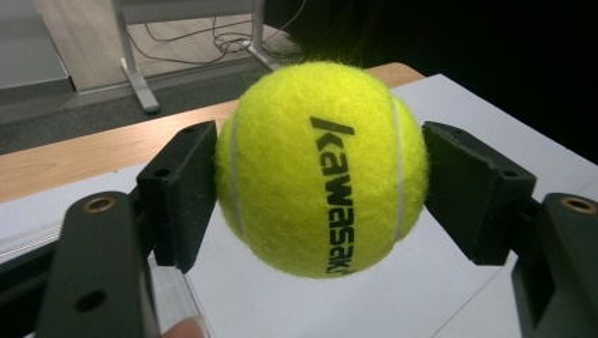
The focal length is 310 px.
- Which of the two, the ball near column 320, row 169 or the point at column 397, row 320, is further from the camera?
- Looks like the point at column 397, row 320.
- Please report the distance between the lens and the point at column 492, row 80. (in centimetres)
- 112.1cm from the camera.
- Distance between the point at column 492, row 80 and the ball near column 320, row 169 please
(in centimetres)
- About 131.6cm.
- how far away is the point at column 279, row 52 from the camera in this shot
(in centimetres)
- The camera is 215.1cm from the point at column 279, row 52.
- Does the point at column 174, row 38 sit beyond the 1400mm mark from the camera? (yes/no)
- Yes.
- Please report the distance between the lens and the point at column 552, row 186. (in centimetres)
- About 41.8cm from the camera.
